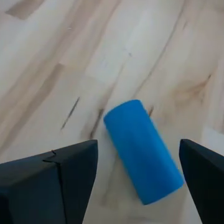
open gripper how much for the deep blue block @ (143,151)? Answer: Approximately 2.9 cm.
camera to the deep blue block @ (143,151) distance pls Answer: Estimated at 12.4 cm.
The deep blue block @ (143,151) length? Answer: It's about 6.3 cm long.
